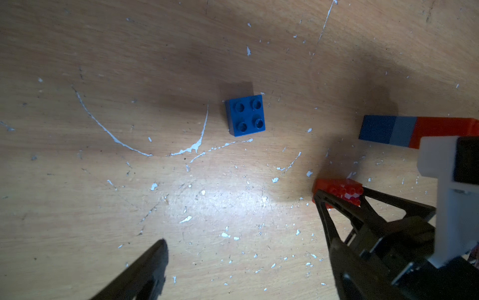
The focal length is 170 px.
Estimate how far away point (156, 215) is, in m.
0.165
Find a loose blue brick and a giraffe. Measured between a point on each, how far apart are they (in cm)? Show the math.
Loose blue brick: at (244, 115), depth ≈ 15.3 cm
Giraffe: at (415, 131), depth ≈ 17.7 cm
Gap across the image ≈ 18.0 cm
Depth gap = 17.7 − 15.3 = 2.4 cm
Straight-line distance = √(gap across the image² + depth gap²) = √(18.0² + 2.4²) = 18.2 cm
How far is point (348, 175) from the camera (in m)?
0.248
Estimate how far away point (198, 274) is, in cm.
19.7
